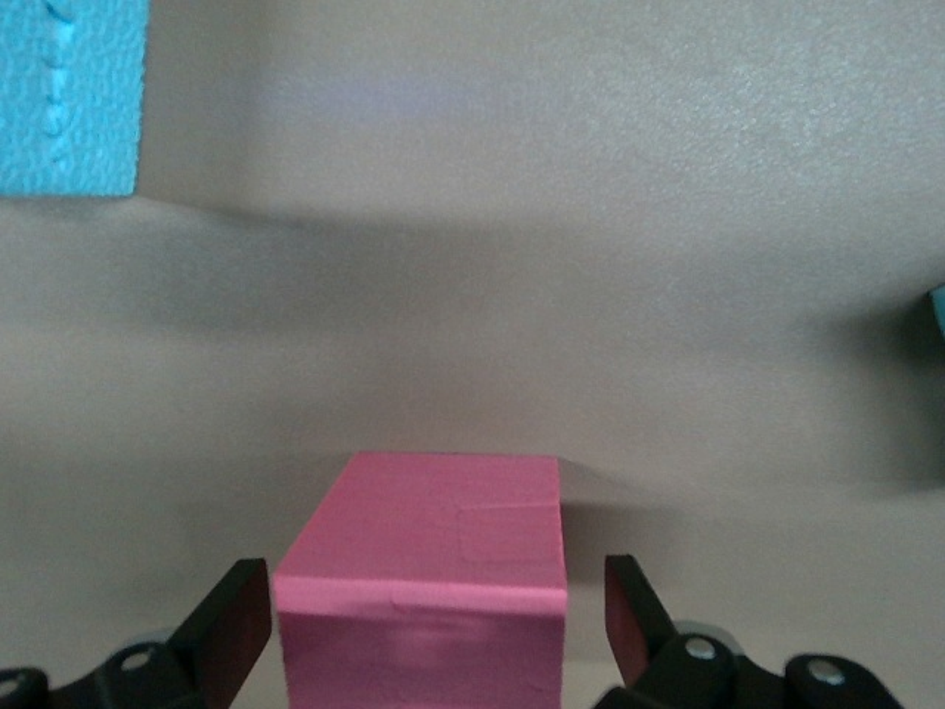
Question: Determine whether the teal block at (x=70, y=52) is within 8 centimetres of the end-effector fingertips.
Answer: no

